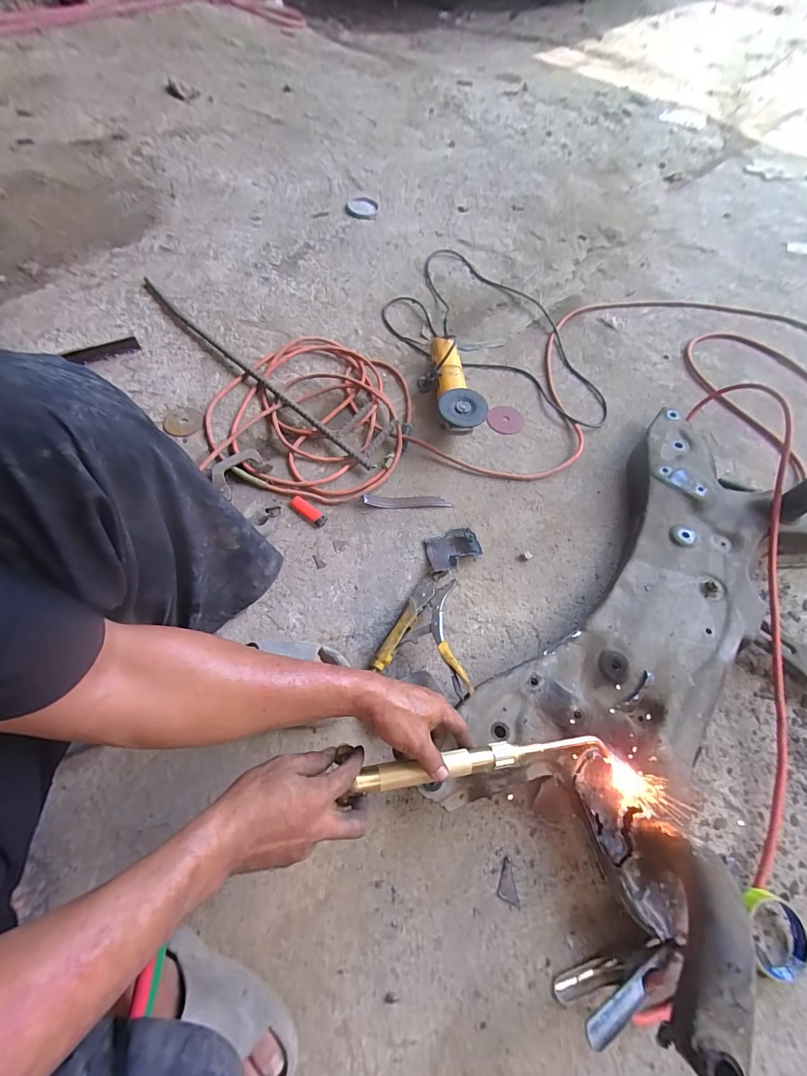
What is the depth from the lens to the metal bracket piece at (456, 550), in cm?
73.3
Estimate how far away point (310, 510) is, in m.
0.755
